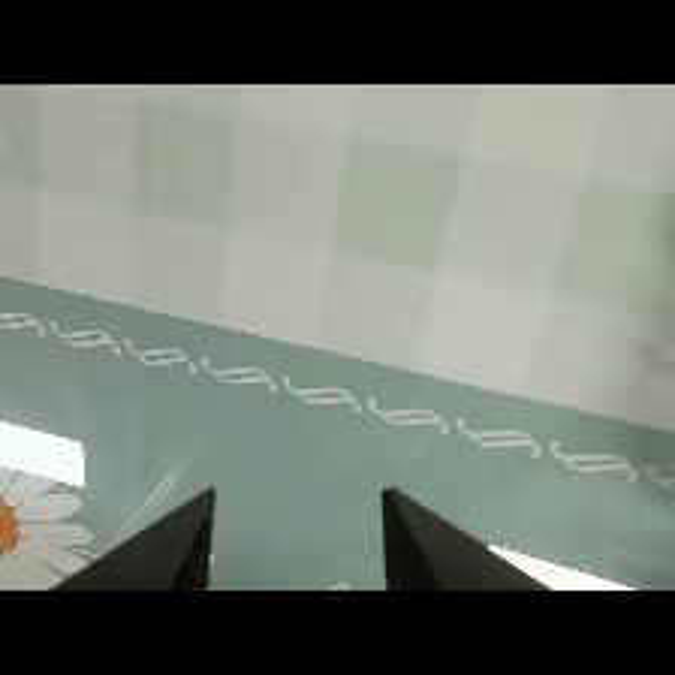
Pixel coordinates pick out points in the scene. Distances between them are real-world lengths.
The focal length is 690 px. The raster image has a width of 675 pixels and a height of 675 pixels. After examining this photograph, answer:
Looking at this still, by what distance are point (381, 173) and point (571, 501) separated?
15.2cm

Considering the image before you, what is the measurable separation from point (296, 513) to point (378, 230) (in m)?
0.14

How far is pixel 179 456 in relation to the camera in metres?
0.32

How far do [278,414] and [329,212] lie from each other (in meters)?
0.09

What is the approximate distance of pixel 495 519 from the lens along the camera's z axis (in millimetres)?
291

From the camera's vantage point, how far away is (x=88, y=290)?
0.30 m

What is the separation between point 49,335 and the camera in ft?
1.03

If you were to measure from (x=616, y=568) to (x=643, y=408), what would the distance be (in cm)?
7.4

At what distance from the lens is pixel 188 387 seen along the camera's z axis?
30.6 centimetres

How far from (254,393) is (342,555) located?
0.09 m

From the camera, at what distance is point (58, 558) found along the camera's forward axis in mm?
368

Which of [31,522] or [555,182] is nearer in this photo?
[555,182]

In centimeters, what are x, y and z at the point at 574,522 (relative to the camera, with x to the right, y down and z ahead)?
(11.6, 6.1, 28.5)

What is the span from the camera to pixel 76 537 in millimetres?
359

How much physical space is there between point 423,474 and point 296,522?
0.213 feet

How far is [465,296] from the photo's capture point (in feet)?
0.85

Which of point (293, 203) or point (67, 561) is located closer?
point (293, 203)

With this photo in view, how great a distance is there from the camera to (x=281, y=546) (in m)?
0.33

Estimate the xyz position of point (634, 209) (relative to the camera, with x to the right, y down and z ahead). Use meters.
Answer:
(0.114, -0.056, 0.232)

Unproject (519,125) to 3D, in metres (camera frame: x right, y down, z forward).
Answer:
(0.075, -0.083, 0.230)
